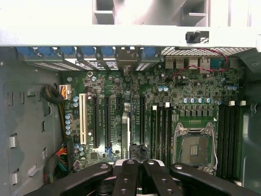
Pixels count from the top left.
In the depth comparison of the surface at 17,27 and the surface at 19,107, the closer one is the surface at 17,27.
In the depth comparison of the surface at 163,6 and the surface at 207,41, the closer one is the surface at 207,41.
In the depth comparison of the surface at 191,15 and the surface at 217,25, the closer one is the surface at 191,15.
The surface at 199,94 has a depth from the camera of 0.29 metres.
